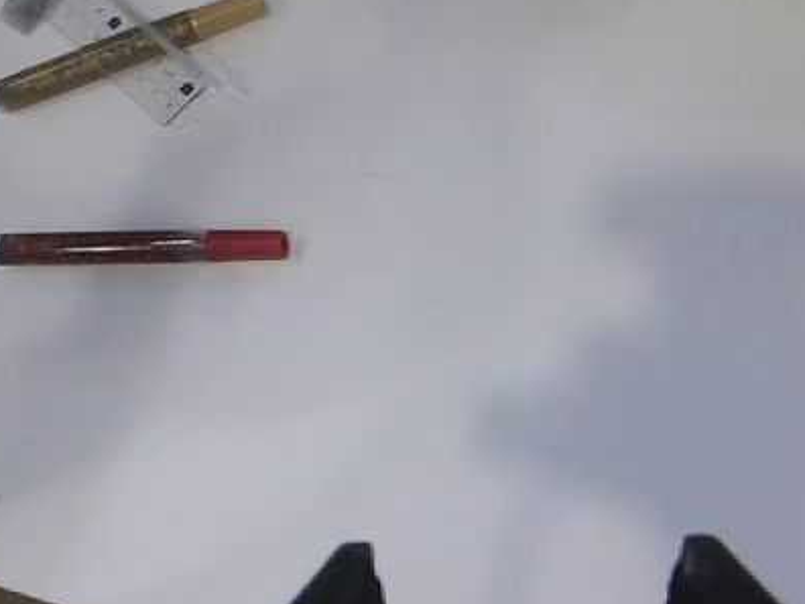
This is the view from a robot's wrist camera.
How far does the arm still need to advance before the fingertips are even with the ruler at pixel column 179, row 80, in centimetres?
About 36.1cm
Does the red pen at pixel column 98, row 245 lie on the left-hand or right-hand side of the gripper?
Left
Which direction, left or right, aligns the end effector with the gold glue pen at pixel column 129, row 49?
Left
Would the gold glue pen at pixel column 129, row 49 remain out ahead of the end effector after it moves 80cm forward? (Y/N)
N
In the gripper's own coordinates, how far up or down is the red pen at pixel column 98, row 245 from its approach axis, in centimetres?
Down by 6.2cm
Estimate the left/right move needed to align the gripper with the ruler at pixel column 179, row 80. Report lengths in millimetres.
Left by 144mm
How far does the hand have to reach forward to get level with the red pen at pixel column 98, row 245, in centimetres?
About 32.0cm
